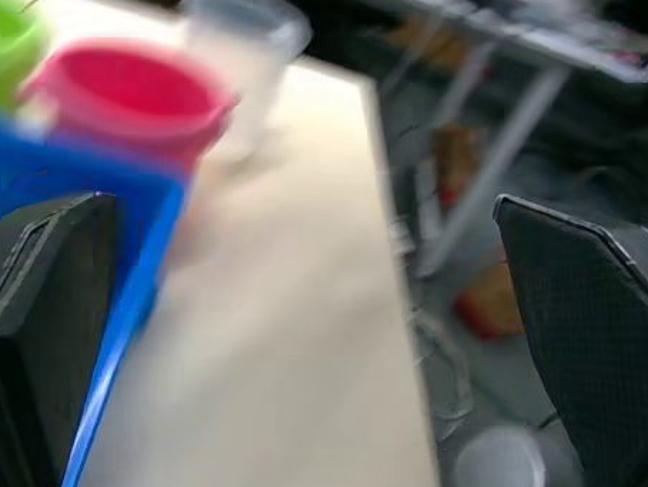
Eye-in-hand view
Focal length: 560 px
From the camera's viewpoint, is the spot at pixel (644, 236) closer in than the spot at pixel (237, 170)?
(a) Yes
(b) No
=> a
Tell me the distance between the camera and the spot at pixel (557, 249).
(a) 3 in
(b) 2 in
(c) 1 in
=> a
I want to know how far the spot at pixel (77, 209) is from the camera.
(a) 3 in
(b) 2 in
=> a
How far from the camera would you say the spot at pixel (635, 352) is?
(a) 3 in
(b) 1 in
=> a
Compare the depth of the spot at pixel (594, 412) and the spot at pixel (443, 3). Which is farther?
(a) the spot at pixel (594, 412)
(b) the spot at pixel (443, 3)
=> b
